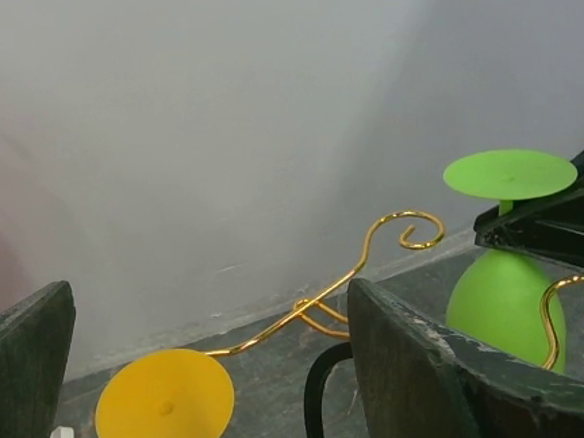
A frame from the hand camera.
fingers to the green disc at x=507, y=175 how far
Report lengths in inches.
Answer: Roughly 10.3 inches
